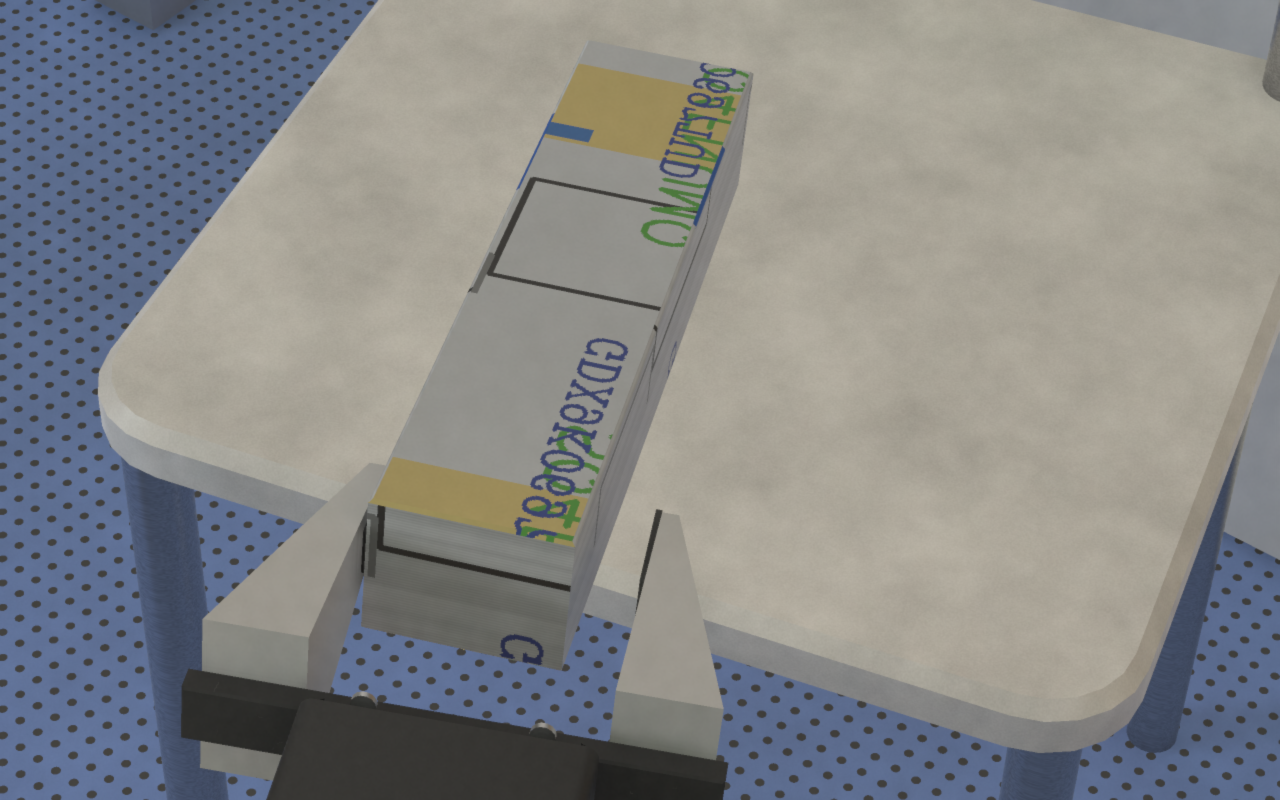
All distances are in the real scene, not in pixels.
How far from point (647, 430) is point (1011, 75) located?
2.444 ft

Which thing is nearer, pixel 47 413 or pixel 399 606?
pixel 399 606

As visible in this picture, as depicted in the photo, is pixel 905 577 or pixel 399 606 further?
pixel 905 577

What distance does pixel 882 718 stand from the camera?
172.6 cm

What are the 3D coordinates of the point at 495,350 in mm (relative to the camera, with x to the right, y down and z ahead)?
(-31, -11, 657)

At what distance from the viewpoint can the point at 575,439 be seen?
63.5cm

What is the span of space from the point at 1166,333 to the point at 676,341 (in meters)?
0.606

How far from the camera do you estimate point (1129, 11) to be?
5.401 ft

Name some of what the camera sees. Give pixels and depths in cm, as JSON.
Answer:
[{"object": "box", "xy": [557, 362], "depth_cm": 65.6}]

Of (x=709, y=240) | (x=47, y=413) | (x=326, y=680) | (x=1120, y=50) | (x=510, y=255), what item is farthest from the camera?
(x=47, y=413)

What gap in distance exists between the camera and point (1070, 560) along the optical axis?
118.9 centimetres

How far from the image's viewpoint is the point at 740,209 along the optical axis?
133.1cm

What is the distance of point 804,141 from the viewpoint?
136.5 cm

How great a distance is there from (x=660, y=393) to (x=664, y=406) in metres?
0.541

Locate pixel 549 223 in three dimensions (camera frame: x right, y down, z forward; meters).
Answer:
(-0.020, -0.040, 0.698)

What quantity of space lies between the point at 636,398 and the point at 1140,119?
30.19 inches

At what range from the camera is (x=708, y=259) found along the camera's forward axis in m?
0.746

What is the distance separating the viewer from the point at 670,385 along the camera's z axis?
125.3cm
